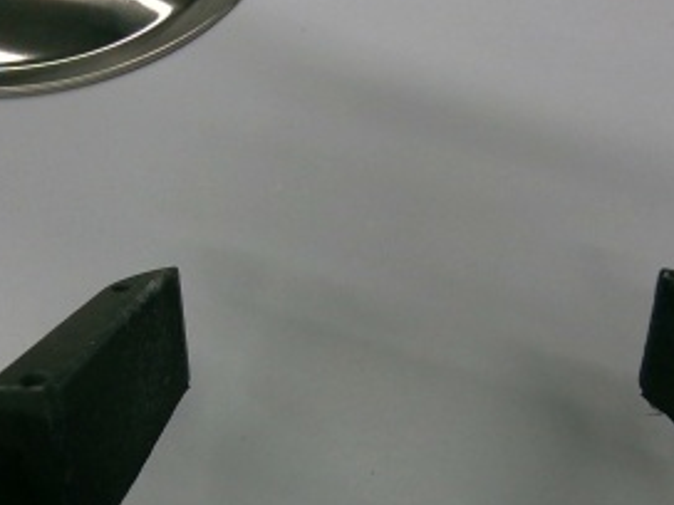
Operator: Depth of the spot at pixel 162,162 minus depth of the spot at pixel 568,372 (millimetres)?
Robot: 28 millimetres
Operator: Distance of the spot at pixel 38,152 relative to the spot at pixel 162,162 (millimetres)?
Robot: 32 millimetres
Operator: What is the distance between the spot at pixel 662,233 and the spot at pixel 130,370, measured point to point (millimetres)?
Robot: 122 millimetres
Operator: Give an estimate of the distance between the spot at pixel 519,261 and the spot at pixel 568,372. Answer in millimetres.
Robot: 28 millimetres
